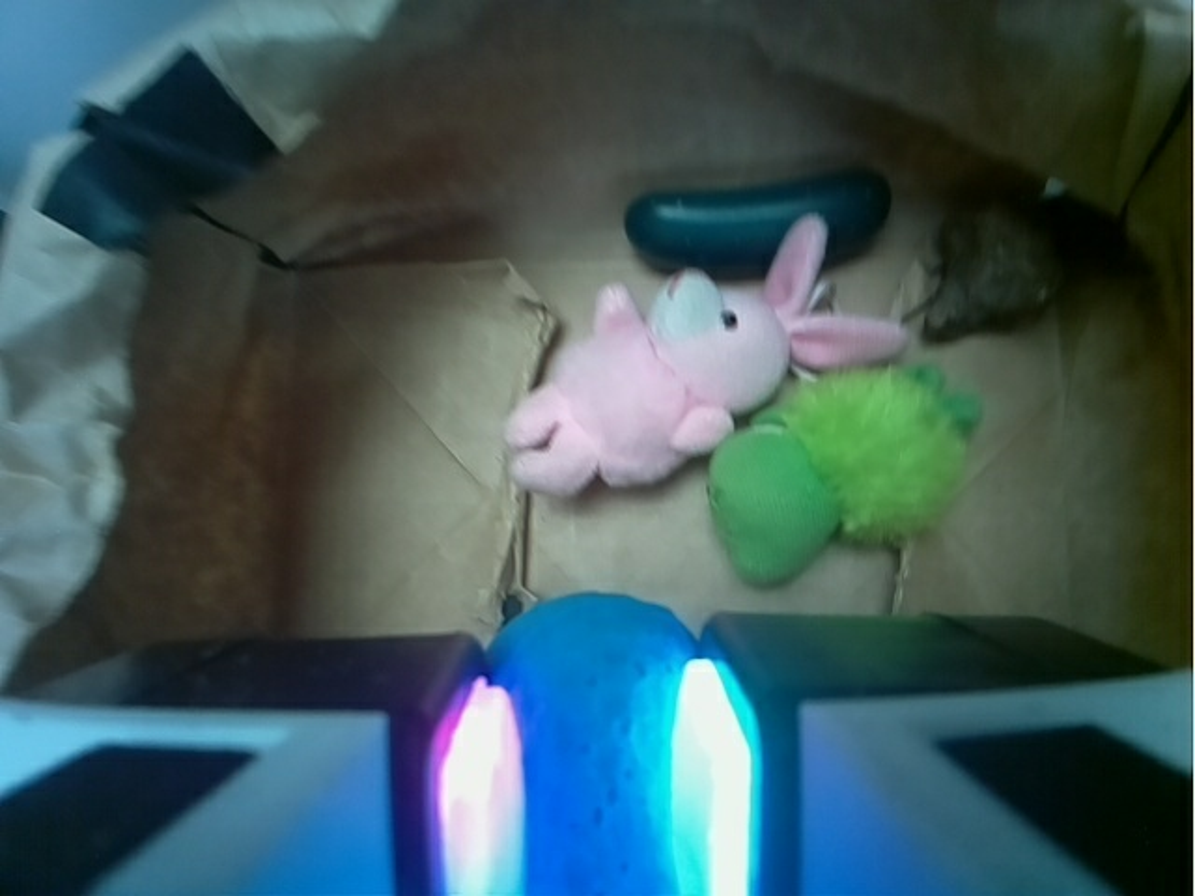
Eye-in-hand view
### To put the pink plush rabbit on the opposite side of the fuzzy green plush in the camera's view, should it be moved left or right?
right

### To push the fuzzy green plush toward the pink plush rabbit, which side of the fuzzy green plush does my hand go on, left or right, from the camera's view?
right

